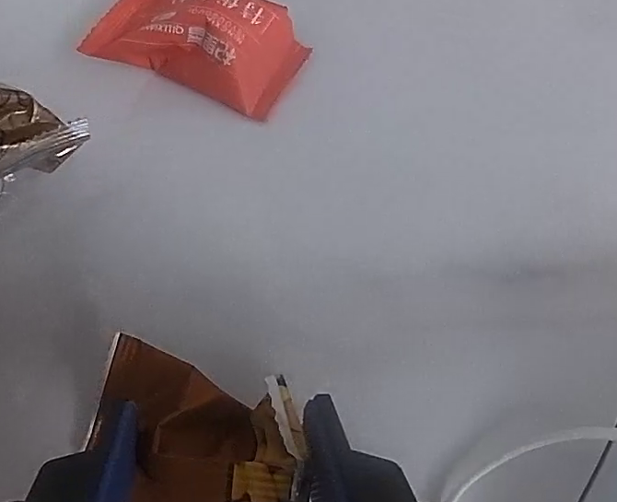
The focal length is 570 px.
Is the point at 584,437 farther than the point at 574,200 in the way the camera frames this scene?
No

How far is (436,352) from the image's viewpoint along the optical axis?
0.143 m

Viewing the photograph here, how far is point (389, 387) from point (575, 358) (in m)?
0.052

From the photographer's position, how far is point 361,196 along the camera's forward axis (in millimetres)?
170

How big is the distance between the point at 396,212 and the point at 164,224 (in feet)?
0.231

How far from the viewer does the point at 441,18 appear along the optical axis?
21.2 cm

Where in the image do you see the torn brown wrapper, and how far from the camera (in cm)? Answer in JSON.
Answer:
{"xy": [212, 485], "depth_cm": 10.0}

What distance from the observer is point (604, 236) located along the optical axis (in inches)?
6.15

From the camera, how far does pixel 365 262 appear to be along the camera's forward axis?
0.519ft

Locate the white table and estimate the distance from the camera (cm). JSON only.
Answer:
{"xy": [451, 145], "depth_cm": 17.8}

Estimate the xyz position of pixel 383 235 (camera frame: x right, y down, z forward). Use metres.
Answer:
(0.022, -0.005, 0.162)

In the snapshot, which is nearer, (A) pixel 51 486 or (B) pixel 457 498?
(A) pixel 51 486

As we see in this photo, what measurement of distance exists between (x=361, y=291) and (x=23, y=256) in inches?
4.27

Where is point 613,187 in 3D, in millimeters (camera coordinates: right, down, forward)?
(100, -21, 165)

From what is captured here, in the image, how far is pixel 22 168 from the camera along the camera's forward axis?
0.525 ft

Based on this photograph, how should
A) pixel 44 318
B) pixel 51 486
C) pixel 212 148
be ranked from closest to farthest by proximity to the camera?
pixel 51 486
pixel 44 318
pixel 212 148

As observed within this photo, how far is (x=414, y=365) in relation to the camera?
142 mm

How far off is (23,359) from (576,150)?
0.187m

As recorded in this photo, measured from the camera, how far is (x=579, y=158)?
6.75 inches
